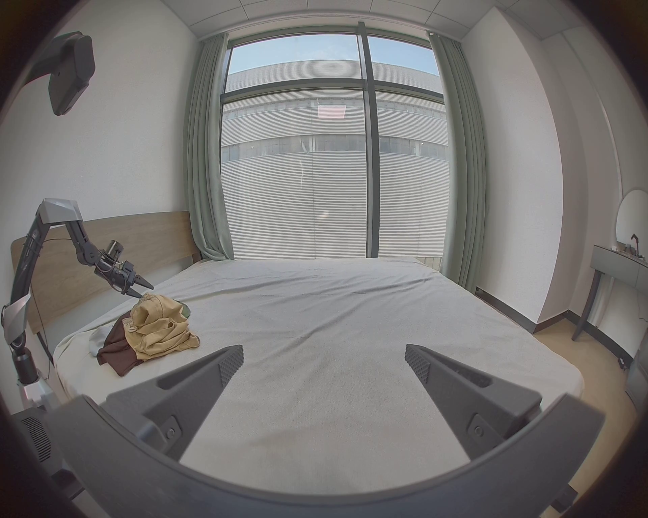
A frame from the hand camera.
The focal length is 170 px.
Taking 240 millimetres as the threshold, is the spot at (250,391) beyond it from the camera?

yes

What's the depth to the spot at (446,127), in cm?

That's 122.7 centimetres.

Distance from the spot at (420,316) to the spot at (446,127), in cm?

About 183.2 centimetres.

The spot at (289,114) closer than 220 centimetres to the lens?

yes

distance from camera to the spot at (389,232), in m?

About 1.476 metres from the camera.

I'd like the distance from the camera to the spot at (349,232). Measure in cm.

About 159.3 centimetres from the camera.

